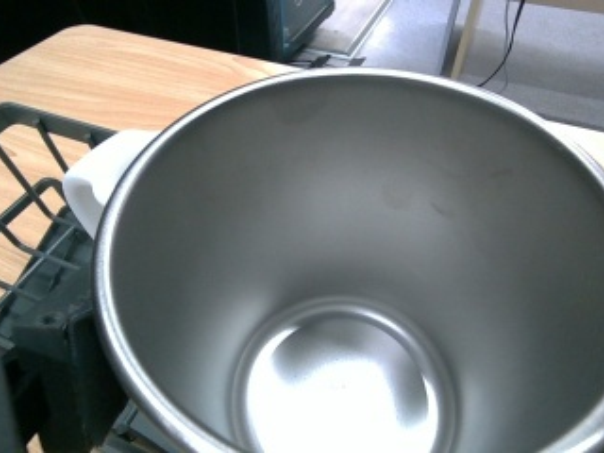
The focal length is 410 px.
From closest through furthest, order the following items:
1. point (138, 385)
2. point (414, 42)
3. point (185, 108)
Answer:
point (138, 385)
point (185, 108)
point (414, 42)

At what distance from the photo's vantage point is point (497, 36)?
5.787 ft

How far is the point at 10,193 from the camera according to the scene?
0.291 m

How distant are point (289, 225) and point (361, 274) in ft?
0.094

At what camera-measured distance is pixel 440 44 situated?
69.69 inches

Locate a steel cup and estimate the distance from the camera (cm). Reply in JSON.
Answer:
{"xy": [376, 274], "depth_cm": 12.3}

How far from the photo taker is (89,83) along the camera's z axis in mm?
383

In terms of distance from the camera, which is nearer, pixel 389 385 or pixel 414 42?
pixel 389 385

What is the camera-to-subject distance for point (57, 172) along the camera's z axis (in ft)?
0.999

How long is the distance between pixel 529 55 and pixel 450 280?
6.457 ft

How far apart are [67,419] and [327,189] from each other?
0.075 m

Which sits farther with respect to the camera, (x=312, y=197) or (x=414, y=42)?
(x=414, y=42)

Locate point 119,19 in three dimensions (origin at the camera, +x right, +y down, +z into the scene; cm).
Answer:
(-57.9, -65.8, 131.2)

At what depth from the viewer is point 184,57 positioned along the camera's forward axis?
16.06 inches

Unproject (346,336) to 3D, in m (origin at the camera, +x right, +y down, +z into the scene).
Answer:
(0.013, 0.033, 0.123)

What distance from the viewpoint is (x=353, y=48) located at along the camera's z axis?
175.5 centimetres

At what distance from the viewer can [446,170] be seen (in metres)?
0.097

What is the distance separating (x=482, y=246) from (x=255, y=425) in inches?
2.79
